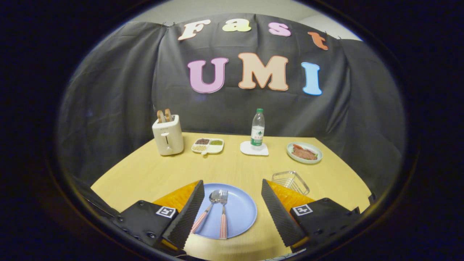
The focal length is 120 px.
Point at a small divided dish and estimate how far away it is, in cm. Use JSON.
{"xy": [207, 145], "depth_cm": 58.6}
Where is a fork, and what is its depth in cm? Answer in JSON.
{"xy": [224, 192], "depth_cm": 30.7}
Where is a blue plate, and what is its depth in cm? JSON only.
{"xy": [240, 206], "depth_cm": 26.4}
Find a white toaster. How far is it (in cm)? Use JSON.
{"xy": [166, 129], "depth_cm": 44.8}
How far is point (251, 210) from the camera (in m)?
0.240
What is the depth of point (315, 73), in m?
0.647
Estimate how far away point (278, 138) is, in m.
0.756
